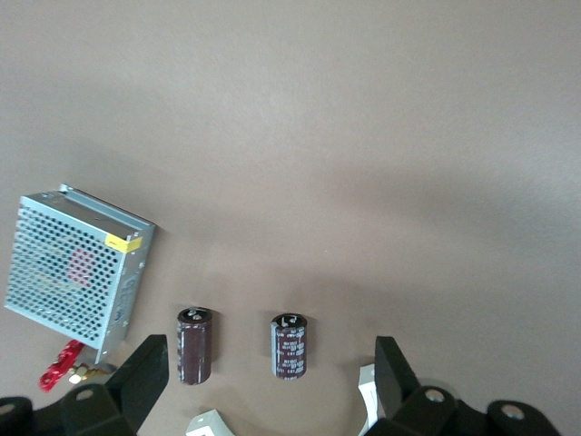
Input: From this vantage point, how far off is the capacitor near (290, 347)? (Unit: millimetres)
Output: 287 millimetres
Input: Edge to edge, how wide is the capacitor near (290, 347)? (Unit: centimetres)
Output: 2.9 centimetres
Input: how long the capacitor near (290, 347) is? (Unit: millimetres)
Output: 54 millimetres
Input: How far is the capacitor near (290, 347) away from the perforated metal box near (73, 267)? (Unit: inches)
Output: 7.6 inches
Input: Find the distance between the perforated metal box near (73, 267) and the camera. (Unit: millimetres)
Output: 292 millimetres
